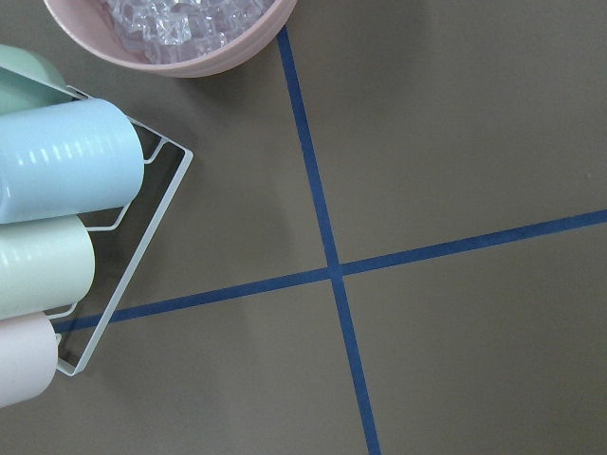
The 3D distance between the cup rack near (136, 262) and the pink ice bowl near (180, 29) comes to 197 mm.
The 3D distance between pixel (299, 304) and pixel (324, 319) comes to 25 mm.
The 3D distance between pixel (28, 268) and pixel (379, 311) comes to 253 mm.
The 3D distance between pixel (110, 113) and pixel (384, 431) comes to 317 mm.
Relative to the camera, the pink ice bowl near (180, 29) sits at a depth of 317 mm.
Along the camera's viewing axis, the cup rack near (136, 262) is 390 mm out.
